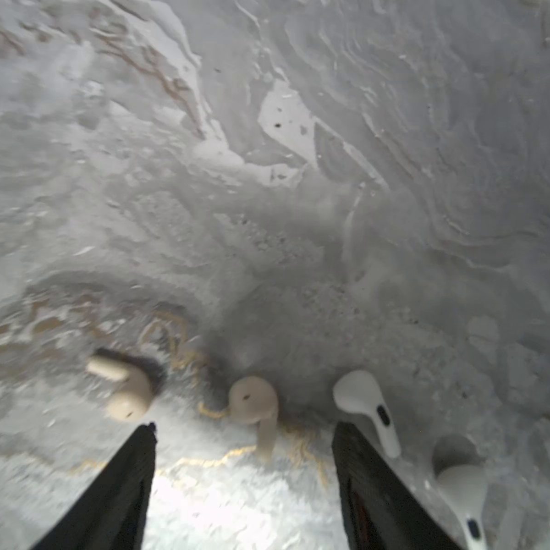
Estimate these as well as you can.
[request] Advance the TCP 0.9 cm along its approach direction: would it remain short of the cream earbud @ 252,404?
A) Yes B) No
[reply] A
